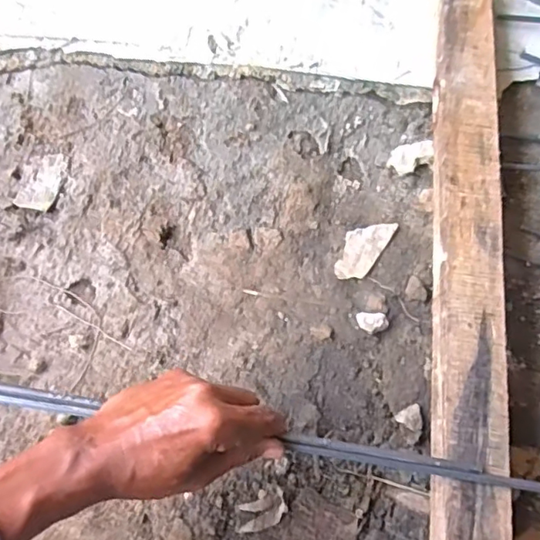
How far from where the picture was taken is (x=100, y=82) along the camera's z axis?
1.919ft

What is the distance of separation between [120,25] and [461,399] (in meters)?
0.518

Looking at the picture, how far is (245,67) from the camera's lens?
589mm

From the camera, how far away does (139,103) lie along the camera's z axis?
584 mm

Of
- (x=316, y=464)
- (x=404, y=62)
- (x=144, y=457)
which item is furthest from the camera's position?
(x=404, y=62)

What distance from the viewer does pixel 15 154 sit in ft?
1.886

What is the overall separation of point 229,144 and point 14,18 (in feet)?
0.914

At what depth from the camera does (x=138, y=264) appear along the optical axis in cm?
56.8

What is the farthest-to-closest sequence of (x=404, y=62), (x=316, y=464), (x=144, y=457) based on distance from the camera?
(x=404, y=62) > (x=316, y=464) > (x=144, y=457)

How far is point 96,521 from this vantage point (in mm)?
477

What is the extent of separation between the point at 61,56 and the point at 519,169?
1.688 feet

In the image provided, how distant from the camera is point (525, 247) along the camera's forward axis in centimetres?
57.4

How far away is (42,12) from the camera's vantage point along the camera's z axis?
0.600m

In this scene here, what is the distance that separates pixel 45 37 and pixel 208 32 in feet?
0.579

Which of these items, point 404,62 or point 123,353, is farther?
point 404,62

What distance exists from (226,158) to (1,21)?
294mm

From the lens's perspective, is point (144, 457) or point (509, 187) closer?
point (144, 457)

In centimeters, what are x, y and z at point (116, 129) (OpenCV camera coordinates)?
(-16.2, -14.9, 57.8)

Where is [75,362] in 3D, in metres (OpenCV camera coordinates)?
(-0.193, 0.093, 0.544)

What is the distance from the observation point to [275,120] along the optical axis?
0.593 metres

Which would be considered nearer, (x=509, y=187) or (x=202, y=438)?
(x=202, y=438)

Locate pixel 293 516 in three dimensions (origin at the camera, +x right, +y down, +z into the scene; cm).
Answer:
(2.1, 21.9, 48.5)

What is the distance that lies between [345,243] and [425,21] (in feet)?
0.932
